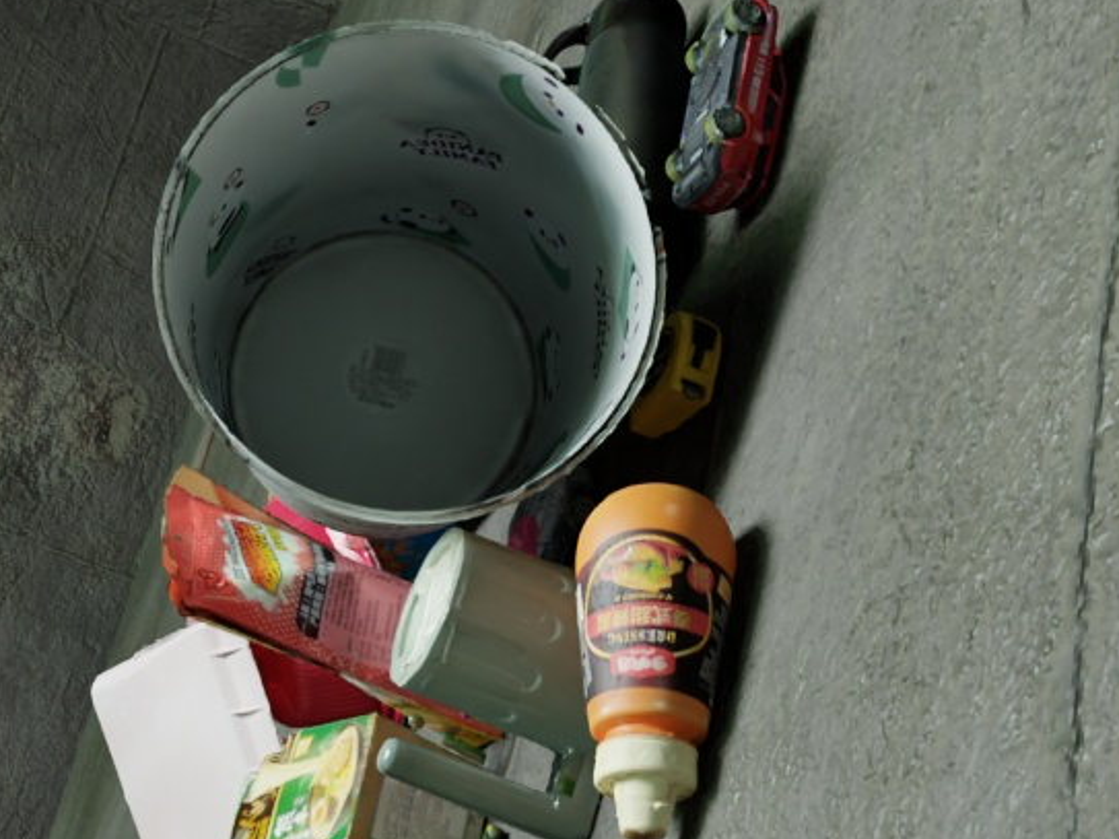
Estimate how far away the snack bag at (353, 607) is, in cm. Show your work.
Edges: (162, 553), (502, 732)
Real size: about 20.8 cm
Apparent size = sqrt((502 - 162)^2 + (732 - 553)^2) = 384 px
Focal length: about 1890 px
Depth = focal length * real size / apparent size = 1890 * 20.8 / 384 = 102.4 cm
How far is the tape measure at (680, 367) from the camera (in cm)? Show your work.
Edges: (700, 316), (653, 439)
Real size: about 6.3 cm
Apparent size = sqrt((700 - 653)^2 + (439 - 316)^2) = 132 px
Depth = focal length * real size / apparent size = 1890 * 6.3 / 132 = 90.2 cm
